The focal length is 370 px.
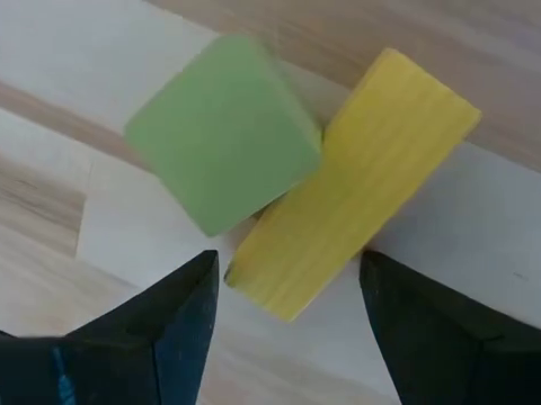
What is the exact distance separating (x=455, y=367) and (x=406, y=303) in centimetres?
1.8

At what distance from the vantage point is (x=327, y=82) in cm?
8.7

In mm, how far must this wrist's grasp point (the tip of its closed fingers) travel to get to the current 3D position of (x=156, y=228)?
44

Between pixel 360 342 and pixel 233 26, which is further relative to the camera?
pixel 360 342

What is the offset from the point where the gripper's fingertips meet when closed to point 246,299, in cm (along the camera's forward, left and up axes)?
(0.9, 1.5, -1.3)

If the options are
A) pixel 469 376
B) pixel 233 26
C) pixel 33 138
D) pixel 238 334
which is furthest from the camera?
pixel 238 334

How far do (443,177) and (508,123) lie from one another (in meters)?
0.018

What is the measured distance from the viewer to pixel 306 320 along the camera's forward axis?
0.387 feet

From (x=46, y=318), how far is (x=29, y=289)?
0.014m

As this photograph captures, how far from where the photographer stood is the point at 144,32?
8.8 centimetres

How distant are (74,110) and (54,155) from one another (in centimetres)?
1.7

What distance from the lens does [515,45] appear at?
0.256 ft

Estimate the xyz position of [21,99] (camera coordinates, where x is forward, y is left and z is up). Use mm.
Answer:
(100, 70, 29)

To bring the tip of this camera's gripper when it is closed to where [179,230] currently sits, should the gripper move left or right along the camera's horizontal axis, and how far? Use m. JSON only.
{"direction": "left", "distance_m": 0.035}

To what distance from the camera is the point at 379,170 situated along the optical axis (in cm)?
8.2

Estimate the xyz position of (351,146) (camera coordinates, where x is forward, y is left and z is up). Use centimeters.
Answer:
(8.1, -1.8, 1.2)

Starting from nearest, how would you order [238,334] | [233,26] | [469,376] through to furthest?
[469,376], [233,26], [238,334]

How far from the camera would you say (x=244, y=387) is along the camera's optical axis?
13.6 cm

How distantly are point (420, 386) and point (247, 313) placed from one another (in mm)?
59

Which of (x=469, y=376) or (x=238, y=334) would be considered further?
(x=238, y=334)

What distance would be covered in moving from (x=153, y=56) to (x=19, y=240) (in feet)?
0.272

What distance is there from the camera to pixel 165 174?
74 millimetres

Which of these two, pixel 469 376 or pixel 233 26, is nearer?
pixel 469 376

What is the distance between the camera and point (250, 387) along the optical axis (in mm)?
136

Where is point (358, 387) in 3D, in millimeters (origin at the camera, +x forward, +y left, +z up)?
(127, -31, -65)

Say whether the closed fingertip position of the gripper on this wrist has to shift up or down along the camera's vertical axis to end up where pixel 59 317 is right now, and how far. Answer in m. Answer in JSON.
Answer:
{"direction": "down", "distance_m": 0.025}

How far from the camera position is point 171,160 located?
2.88 inches
